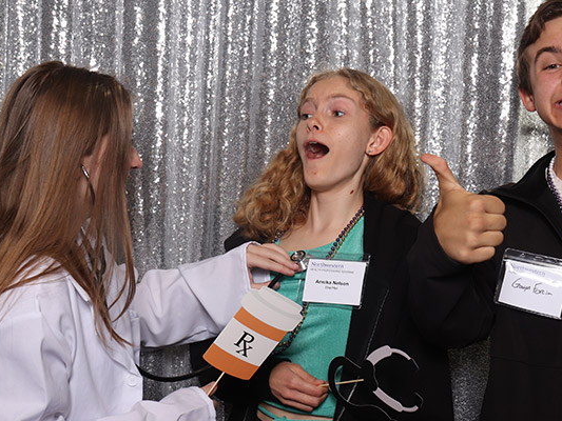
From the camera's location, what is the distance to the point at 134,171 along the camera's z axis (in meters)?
2.15

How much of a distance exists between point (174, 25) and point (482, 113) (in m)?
0.98

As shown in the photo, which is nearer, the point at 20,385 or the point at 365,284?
the point at 20,385

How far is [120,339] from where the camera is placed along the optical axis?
1412 mm

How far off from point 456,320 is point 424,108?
32.9 inches

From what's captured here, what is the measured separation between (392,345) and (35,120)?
0.92 metres

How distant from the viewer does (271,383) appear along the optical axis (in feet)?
5.35

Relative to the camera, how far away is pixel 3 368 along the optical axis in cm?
122

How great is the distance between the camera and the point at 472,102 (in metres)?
2.02

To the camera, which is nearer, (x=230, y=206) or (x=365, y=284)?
(x=365, y=284)

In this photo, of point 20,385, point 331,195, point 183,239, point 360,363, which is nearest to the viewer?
point 20,385

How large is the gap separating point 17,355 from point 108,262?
352 millimetres

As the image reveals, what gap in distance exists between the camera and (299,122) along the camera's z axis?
1.86 meters

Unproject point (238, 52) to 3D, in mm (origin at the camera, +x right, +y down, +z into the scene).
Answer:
(-129, -491, 2131)

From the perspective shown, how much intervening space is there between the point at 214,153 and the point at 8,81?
0.66 meters

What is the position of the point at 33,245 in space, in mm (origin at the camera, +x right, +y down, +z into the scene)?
(-471, 67, 1346)

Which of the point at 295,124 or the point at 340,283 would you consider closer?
the point at 340,283

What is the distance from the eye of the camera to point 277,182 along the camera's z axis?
1.94 meters

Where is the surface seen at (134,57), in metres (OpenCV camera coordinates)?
(-0.45, -0.47, 2.15)

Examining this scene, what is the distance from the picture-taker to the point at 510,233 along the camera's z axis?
150cm

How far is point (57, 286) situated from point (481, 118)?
4.29 ft

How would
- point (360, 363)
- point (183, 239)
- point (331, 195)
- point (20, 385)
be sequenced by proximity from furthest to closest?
point (183, 239) > point (331, 195) > point (360, 363) > point (20, 385)

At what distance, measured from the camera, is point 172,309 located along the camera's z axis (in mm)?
1769
